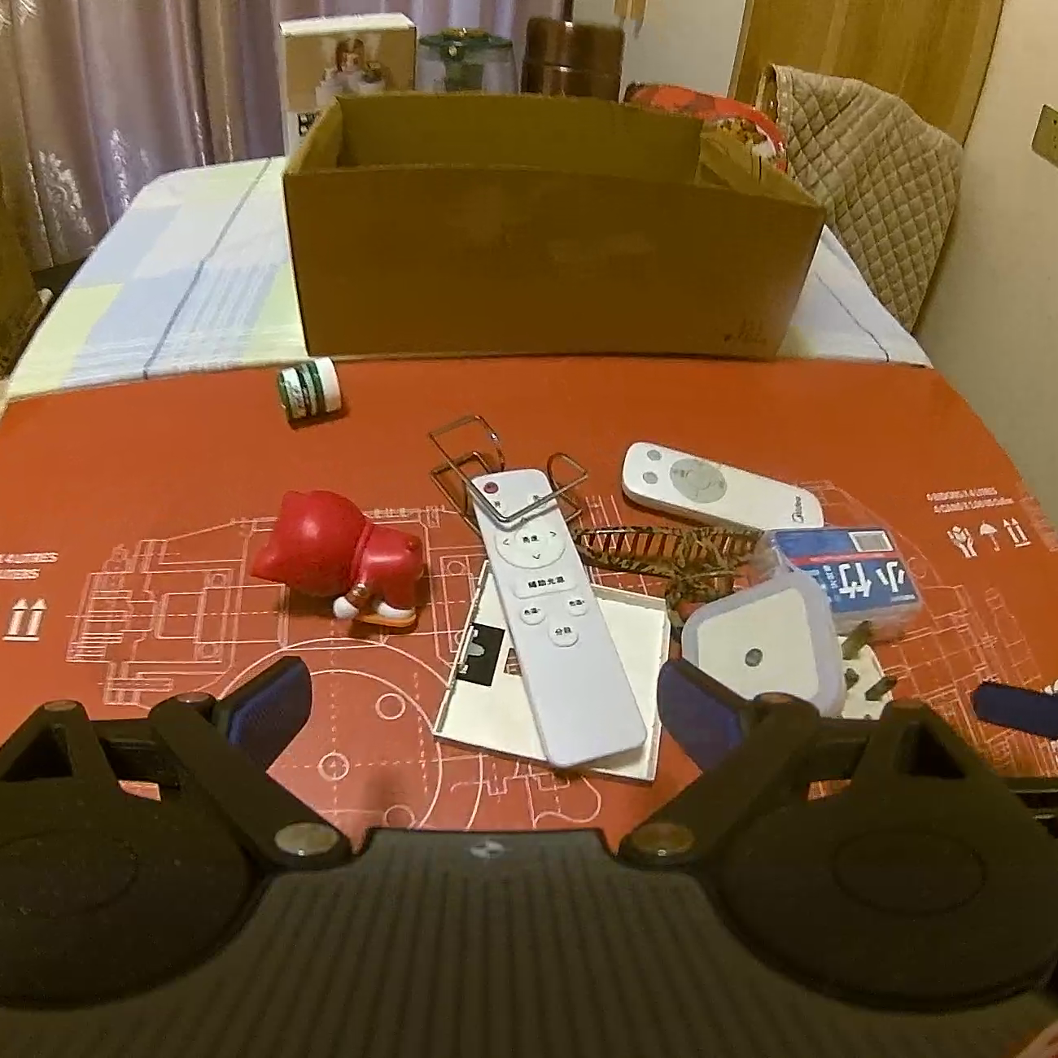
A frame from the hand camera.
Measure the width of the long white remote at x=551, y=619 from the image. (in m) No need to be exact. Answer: The long white remote at x=551, y=619 measures 0.04 m across.
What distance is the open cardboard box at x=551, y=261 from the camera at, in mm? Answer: Along the camera's viewing axis, the open cardboard box at x=551, y=261 is 330 mm out.
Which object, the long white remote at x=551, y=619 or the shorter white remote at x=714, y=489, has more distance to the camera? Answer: Ranking the long white remote at x=551, y=619 and the shorter white remote at x=714, y=489 by depth, the farther comes out as the shorter white remote.
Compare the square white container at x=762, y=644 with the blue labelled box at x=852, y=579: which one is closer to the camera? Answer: When the square white container at x=762, y=644 and the blue labelled box at x=852, y=579 are compared by distance to the camera, the closer is the square white container.
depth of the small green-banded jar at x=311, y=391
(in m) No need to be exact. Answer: The depth of the small green-banded jar at x=311, y=391 is 0.32 m.
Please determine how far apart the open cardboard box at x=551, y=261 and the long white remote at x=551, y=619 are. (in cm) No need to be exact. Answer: The direct distance between the open cardboard box at x=551, y=261 and the long white remote at x=551, y=619 works out to 21 cm.
